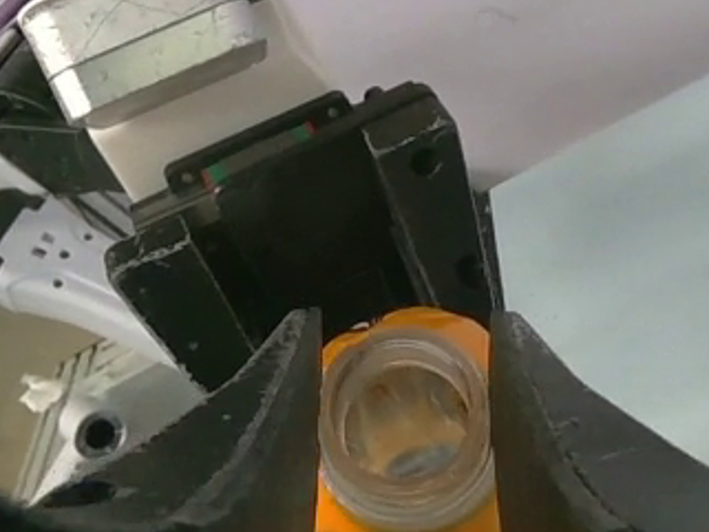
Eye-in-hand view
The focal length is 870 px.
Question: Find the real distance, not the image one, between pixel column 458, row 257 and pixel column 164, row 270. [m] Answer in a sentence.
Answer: The distance is about 0.076 meters.

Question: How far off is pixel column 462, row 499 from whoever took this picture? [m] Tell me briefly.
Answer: About 0.152 meters from the camera.

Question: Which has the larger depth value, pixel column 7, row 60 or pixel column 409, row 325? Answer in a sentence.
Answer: I think pixel column 7, row 60.

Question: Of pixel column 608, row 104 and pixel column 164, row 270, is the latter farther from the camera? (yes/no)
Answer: no

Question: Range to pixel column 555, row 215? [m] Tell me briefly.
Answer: Approximately 0.700 meters.

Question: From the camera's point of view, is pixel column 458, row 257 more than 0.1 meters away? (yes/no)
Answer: yes

